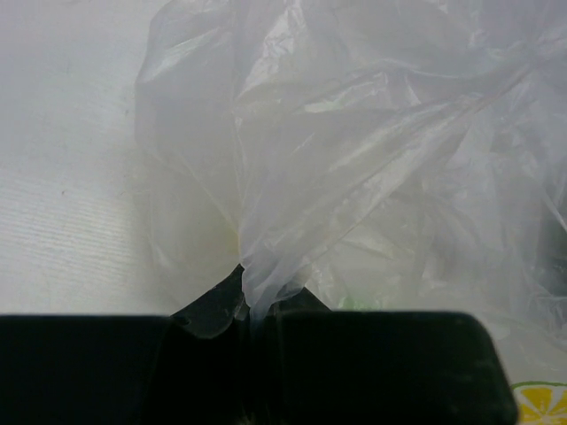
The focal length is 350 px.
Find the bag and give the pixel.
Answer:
[354, 168]

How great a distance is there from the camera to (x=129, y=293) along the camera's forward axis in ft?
0.733

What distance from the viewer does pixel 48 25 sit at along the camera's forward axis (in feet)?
0.788

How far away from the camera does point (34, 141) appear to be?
0.221m

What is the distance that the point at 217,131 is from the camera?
250mm

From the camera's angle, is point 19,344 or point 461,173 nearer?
point 19,344

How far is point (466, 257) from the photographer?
0.270 m

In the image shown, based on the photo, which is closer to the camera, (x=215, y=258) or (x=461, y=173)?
(x=215, y=258)

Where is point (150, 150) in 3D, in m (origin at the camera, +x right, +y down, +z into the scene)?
(-0.093, -0.048, 0.246)

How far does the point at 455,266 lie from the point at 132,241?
24.1cm

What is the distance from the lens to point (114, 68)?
0.830 ft

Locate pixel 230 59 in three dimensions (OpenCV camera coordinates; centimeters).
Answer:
(-3.9, -12.5, 27.2)

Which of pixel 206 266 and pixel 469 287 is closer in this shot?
pixel 206 266

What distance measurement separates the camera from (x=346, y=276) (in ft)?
0.800

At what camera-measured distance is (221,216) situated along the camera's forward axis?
0.234 m

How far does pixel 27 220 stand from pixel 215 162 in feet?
0.399

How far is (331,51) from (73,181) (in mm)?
228

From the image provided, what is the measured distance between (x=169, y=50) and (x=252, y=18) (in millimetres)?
74
